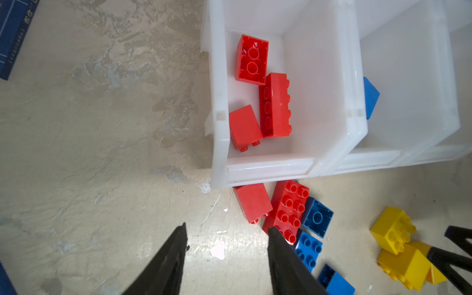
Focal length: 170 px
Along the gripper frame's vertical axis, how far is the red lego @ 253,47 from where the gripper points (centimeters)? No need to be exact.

The gripper should go 9 cm up.

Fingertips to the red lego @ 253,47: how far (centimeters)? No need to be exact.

Around 18 cm to the red lego @ 253,47.

